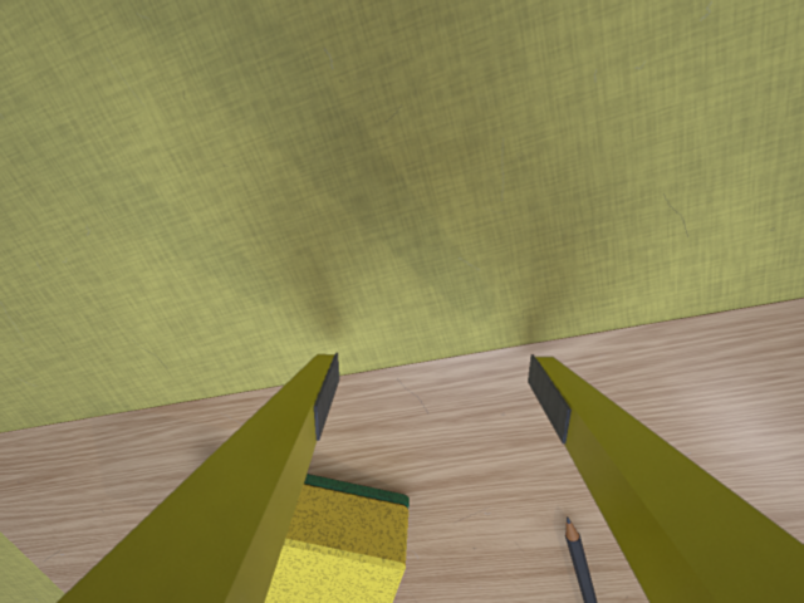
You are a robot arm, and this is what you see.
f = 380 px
- gripper pushed 10 mm where it points... still short of the pencil?
A: No
B: Yes
- B: Yes
- How do I reposition the tool tip sideways and up or down so it's aimed at the sponge?
A: 39 mm right and 89 mm down
B: 39 mm right and 89 mm up
C: 39 mm left and 89 mm down
D: 39 mm left and 89 mm up
- C: 39 mm left and 89 mm down
- What 3D move, in the hand's own frame, puts the fingertips on pixel [28, 111]?
A: 144 mm right, 91 mm up and 15 mm forward
B: 144 mm left, 91 mm up and 15 mm forward
C: 144 mm right, 91 mm down and 15 mm forward
D: 144 mm left, 91 mm down and 15 mm forward
- B: 144 mm left, 91 mm up and 15 mm forward
